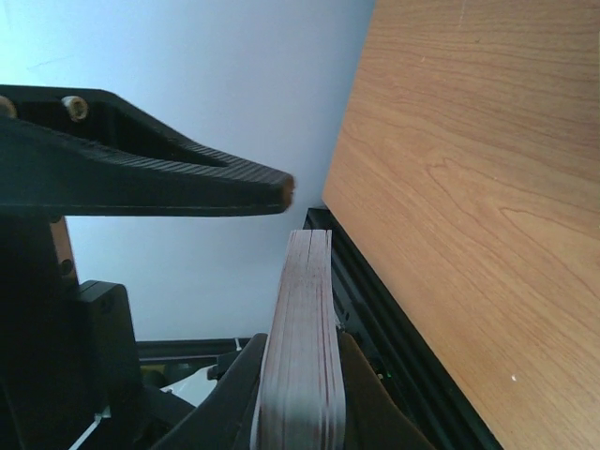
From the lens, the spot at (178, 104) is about 46.1 centimeters away.
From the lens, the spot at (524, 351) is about 21.0 centimeters away.
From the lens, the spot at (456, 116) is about 27.6 centimeters away.
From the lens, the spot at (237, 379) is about 6.5 centimeters away.
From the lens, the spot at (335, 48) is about 46.9 centimeters away.
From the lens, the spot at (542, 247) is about 20.4 centimeters away.
